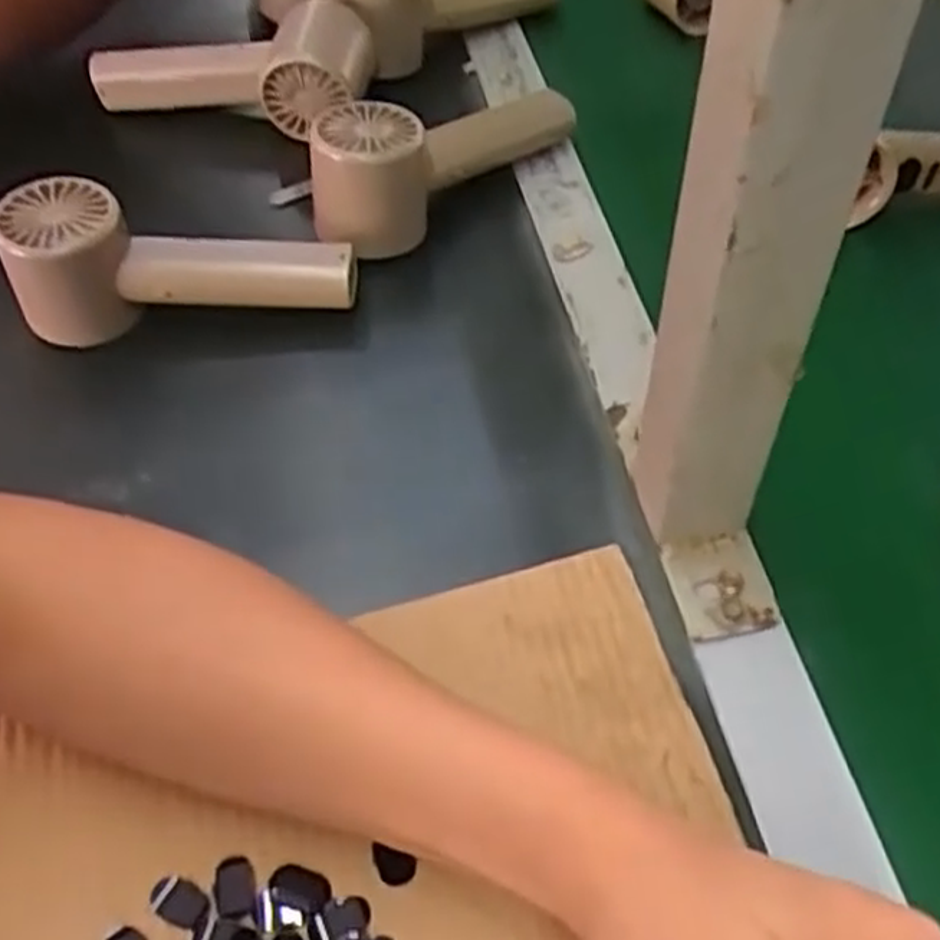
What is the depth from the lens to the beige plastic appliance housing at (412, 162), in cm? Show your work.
Edges: (308, 142), (574, 125)
Real size across the view ≈ 14.4 cm
Apparent size = √((574 - 308)² + (142 - 125)²) = 267 px
Focal length ≈ 1040 px
Distance = focal length × real size / apparent size = 1040 × 14.4 / 267 = 56.1 cm
